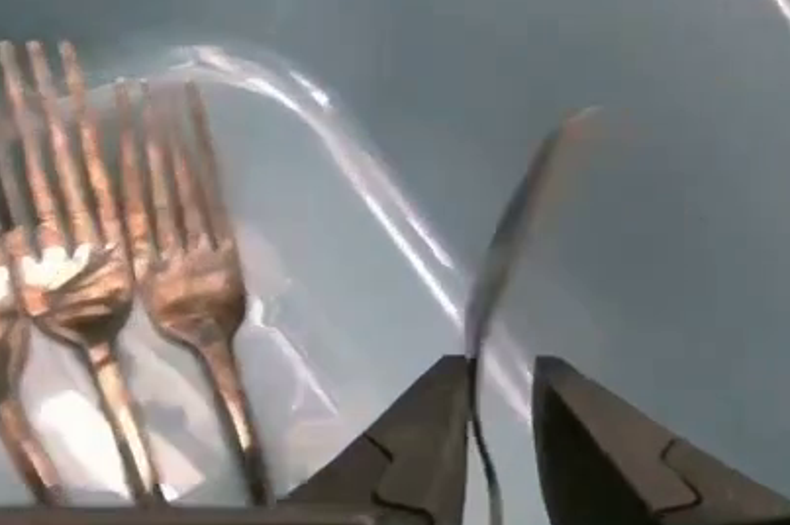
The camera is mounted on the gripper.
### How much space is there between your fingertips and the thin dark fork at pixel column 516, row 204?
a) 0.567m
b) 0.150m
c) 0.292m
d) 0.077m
d

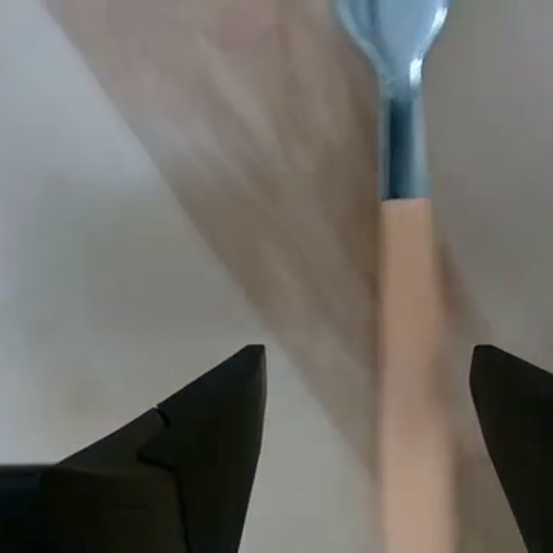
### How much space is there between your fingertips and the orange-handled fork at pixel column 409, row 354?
0.010m

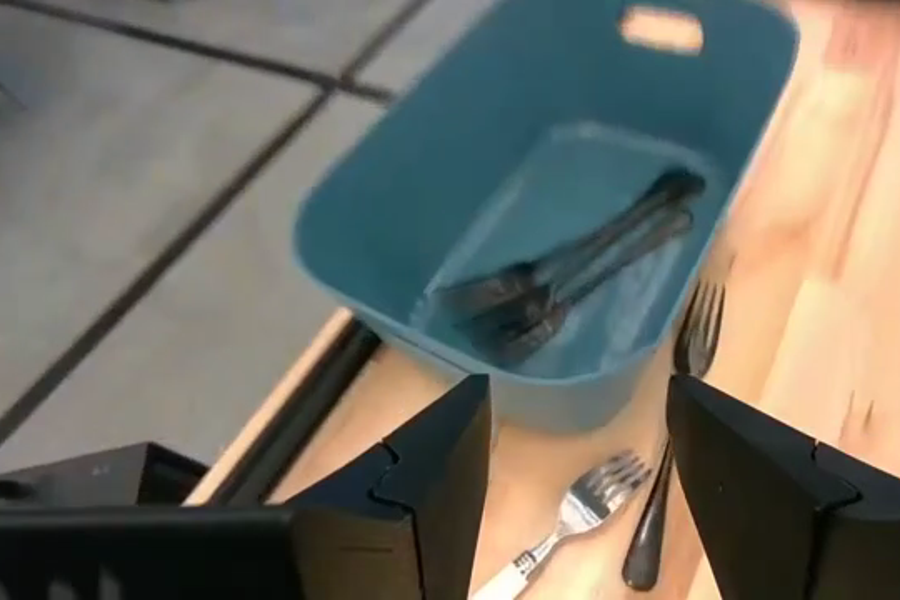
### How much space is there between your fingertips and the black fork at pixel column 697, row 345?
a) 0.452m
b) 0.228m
b

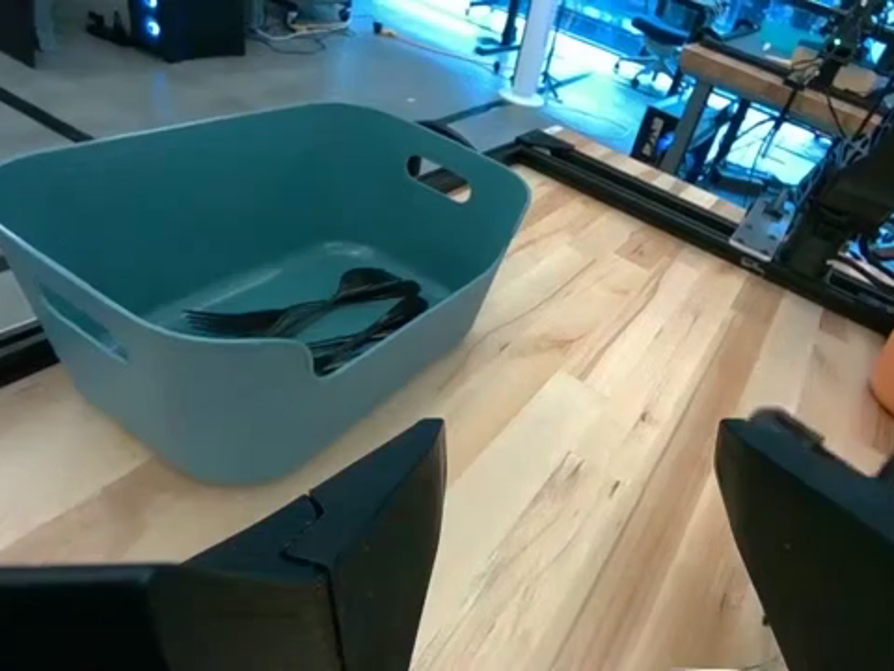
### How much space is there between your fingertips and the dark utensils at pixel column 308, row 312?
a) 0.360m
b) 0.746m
a

